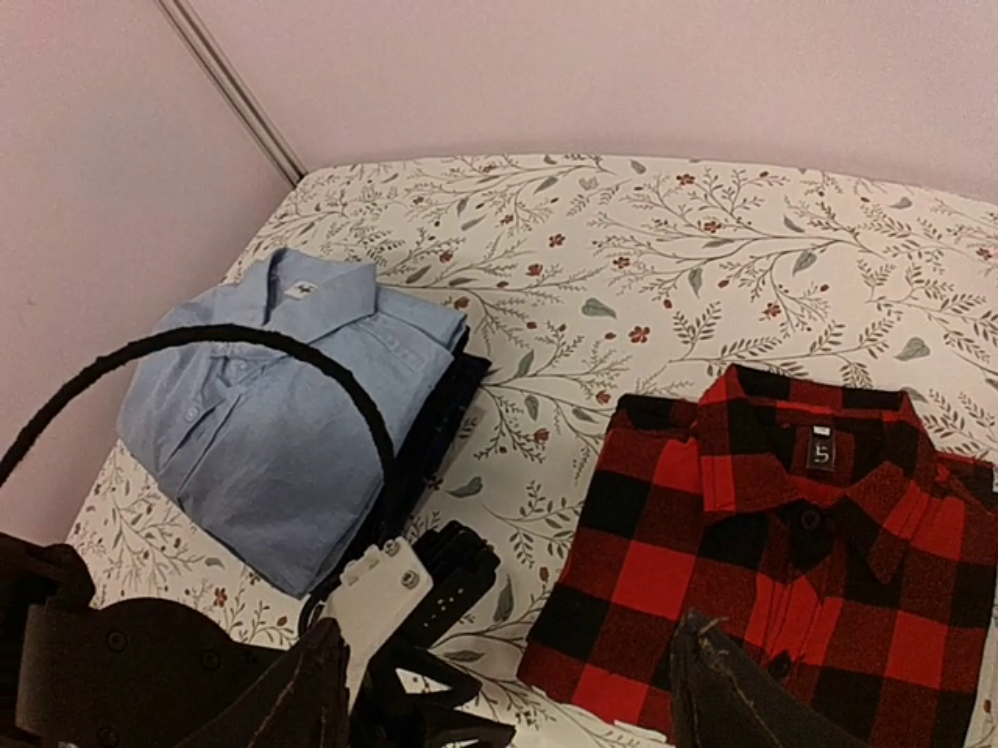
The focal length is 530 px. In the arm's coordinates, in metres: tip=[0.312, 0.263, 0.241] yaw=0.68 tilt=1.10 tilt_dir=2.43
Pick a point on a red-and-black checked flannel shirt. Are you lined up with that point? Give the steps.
Red-and-black checked flannel shirt: at (847, 575)
Spot straight below the gripper: (633, 675)
Offset right in the picture ≈ 0.123 m
Offset up in the picture ≈ 0.032 m
Picture right, in the arm's axes = (cos(yaw), sin(yaw)) = (cos(0.68), sin(0.68)) = (0.778, 0.629)
Picture up, in the arm's axes = (-sin(yaw), cos(yaw)) = (-0.629, 0.778)
Move = offset right * picture right + offset up * picture up = 0.123 * (0.778, 0.629) + 0.032 * (-0.629, 0.778) = (0.076, 0.102) m
Goal = tip + move = (0.312, 0.263) + (0.076, 0.102) = (0.388, 0.365) m
Length of the move = sqrt(0.076^2 + 0.102^2) = 0.127 m
Lined up (within 0.02 m)? 0.127 >= 0.02, so no
